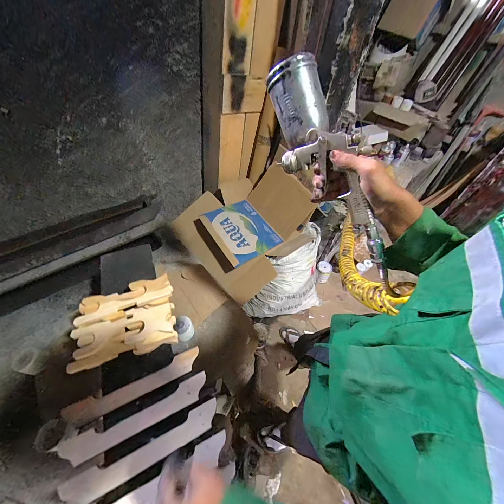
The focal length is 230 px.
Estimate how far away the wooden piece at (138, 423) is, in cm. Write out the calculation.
Endpoints: (59, 457), (204, 384)
True span ≈ 34.0 cm
Span in the image = √((204 − 59)² + (457 − 384)²) = 162 px
Distance = focal length × true span / span in the image = 230 × 34.0 / 162 = 48.3 cm
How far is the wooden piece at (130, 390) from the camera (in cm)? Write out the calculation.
Endpoints: (62, 418), (197, 356)
True span ≈ 33.7 cm
Span in the image = √((197 − 62)² + (418 − 356)²) = 149 px
Distance = focal length × true span / span in the image = 230 × 33.7 / 149 = 52.0 cm
